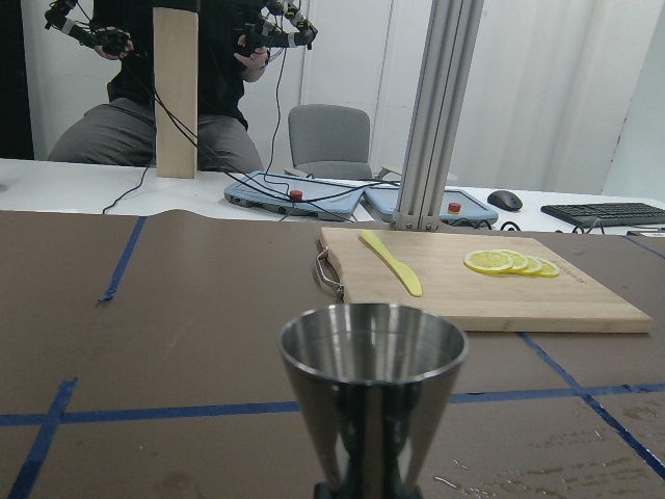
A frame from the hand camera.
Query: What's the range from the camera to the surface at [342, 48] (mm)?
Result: About 2454 mm.
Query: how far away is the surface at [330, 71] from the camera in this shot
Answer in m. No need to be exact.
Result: About 2.49 m.
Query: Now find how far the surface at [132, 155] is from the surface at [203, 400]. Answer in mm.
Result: About 1240 mm.
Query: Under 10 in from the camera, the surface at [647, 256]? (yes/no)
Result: No.
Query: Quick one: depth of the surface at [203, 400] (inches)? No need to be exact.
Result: About 14 in.
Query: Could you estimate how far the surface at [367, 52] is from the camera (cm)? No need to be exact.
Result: About 249 cm.
